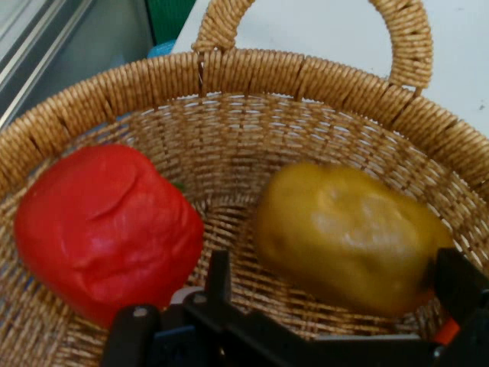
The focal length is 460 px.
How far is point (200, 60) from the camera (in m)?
0.218
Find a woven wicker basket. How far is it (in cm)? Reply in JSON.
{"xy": [306, 72], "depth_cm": 21.9}
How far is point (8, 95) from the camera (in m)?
0.373
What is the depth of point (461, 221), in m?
0.218
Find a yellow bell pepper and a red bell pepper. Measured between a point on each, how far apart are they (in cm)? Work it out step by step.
Yellow bell pepper: pixel (351, 236), depth ≈ 19.0 cm
Red bell pepper: pixel (107, 222), depth ≈ 17.6 cm
Difference across the image ≈ 9.6 cm
Depth difference = 19.0 − 17.6 = 1.4 cm
Distance = √(difference across the image² + depth difference²) = √(9.6² + 1.4²) = 9.7 cm
